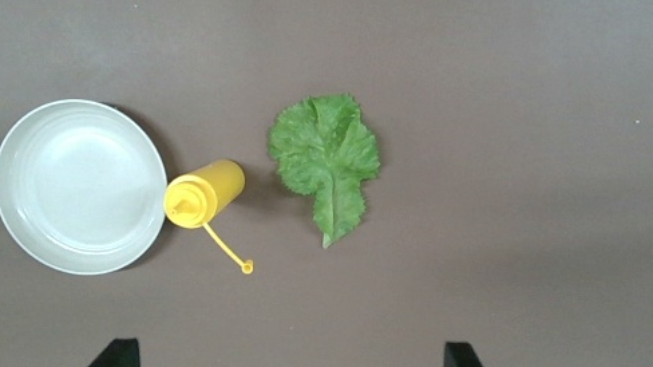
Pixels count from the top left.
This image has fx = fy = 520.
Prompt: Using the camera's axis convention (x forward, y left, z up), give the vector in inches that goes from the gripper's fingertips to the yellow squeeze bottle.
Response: (11.1, 3.9, 1.3)

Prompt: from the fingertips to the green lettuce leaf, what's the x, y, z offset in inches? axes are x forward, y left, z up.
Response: (15.9, -0.1, 2.5)

